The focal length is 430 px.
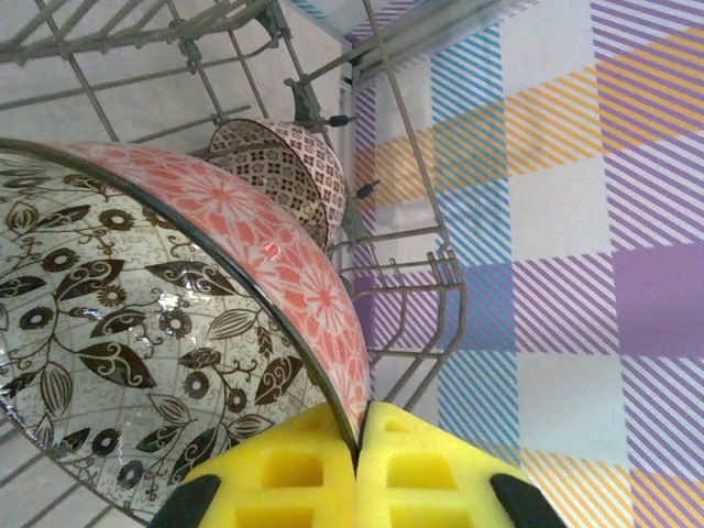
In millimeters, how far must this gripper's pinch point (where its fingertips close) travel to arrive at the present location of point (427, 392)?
404

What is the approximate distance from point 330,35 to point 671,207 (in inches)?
16.27

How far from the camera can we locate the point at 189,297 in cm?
14.4

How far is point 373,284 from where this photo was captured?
54.4 cm

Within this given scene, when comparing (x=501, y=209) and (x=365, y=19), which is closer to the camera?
(x=501, y=209)

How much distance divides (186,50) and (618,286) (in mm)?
400

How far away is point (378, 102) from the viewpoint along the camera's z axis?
1.889 feet

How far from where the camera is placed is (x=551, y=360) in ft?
1.279

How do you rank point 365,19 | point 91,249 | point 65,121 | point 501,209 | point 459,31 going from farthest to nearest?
1. point 365,19
2. point 459,31
3. point 501,209
4. point 65,121
5. point 91,249

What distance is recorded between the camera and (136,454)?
137 mm

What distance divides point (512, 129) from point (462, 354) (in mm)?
238

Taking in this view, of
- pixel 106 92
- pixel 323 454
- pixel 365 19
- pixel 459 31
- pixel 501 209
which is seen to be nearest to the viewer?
pixel 323 454

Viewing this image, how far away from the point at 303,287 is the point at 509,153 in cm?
42.1

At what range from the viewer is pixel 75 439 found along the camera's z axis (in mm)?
133

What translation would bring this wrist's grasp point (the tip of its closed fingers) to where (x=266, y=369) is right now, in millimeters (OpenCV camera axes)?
(-28, -1, 49)

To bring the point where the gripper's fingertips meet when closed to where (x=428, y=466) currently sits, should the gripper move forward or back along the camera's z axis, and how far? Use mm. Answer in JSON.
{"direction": "back", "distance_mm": 22}

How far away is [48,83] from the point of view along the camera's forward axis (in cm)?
29.3

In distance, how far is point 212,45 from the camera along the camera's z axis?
39.2 centimetres

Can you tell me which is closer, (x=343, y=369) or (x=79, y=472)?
(x=343, y=369)

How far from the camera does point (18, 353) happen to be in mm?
126

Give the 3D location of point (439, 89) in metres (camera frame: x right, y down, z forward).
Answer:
(0.110, -0.209, 0.511)

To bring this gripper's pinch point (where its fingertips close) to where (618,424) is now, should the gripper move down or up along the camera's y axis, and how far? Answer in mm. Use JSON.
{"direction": "down", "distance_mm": 94}

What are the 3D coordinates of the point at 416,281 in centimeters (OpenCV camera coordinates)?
(8.1, 1.8, 50.3)

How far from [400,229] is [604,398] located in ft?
0.901

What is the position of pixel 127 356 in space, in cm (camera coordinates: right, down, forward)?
(-7.3, 3.1, 14.4)

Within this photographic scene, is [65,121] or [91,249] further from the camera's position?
[65,121]

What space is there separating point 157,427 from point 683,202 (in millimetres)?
394
